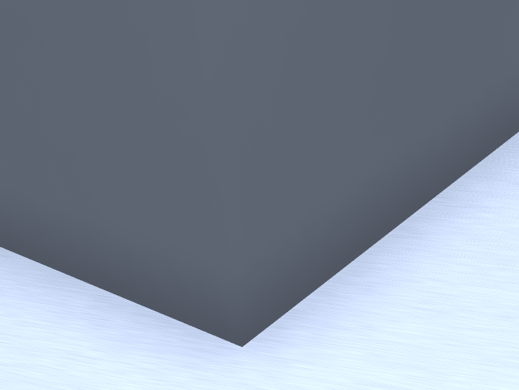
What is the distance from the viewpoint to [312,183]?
0.442 m

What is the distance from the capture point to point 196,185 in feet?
1.334

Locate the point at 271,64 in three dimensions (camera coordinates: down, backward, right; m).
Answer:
(-0.048, -0.405, 0.004)

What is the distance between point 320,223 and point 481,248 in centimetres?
7.5

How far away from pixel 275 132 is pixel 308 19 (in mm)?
45

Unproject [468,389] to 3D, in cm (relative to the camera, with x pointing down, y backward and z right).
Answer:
(6.9, -39.3, 7.5)

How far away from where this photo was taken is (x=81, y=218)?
1.535 ft

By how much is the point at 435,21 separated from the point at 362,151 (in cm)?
7.1

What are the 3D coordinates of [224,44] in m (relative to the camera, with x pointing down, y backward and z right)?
(-0.052, -0.383, -0.012)

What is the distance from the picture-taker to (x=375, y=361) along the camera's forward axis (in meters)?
0.413

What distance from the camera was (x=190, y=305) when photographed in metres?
0.442

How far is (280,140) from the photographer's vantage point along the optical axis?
42.0 cm

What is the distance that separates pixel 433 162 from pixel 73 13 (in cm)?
18.9

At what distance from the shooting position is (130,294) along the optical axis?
468 mm

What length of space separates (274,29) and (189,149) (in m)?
0.054

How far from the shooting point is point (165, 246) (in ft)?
1.430

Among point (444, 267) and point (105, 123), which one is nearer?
point (105, 123)

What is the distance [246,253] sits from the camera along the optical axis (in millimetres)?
419

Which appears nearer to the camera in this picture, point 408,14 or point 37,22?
point 37,22

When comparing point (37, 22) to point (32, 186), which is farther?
point (32, 186)

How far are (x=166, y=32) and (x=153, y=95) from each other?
0.029m
